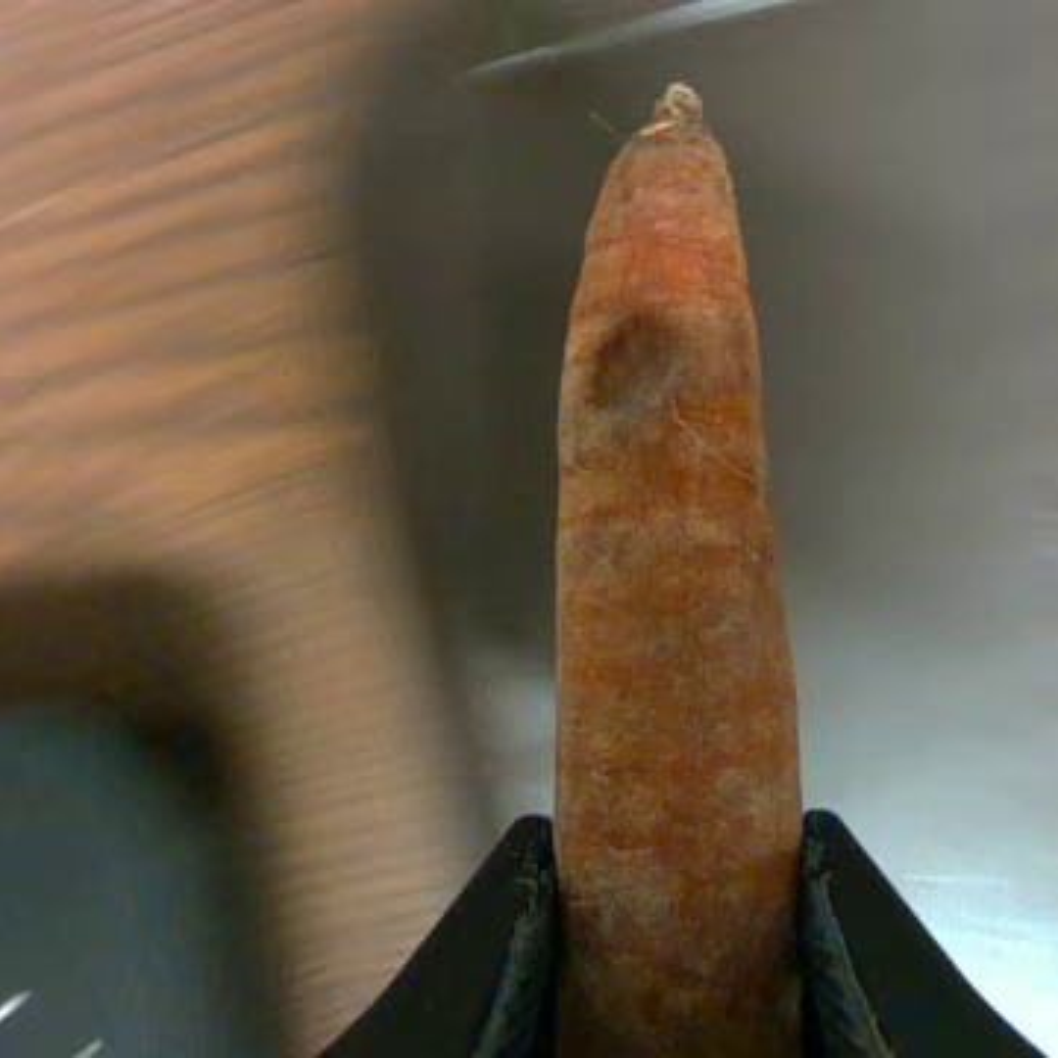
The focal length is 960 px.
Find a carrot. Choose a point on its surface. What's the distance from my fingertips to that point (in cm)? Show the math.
Where the fingertips would meet: at (654, 868), depth ≈ 9.5 cm
Carrot: at (677, 703), depth ≈ 8.2 cm
Ahead = object depth - fingertip depth = 8.2 - 9.5 = -1.3 cm
Right of the fingertips ≈ 0.2 cm
Down from the fingertips ≈ -1.9 cm
Straight-line distance = √(ahead² + right² + down²) = √((-1.3)² + 0.2² + (-1.9)²) = 2.3 cm
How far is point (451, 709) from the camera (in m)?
0.189
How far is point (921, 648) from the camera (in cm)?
18.1
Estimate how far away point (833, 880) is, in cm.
7.7
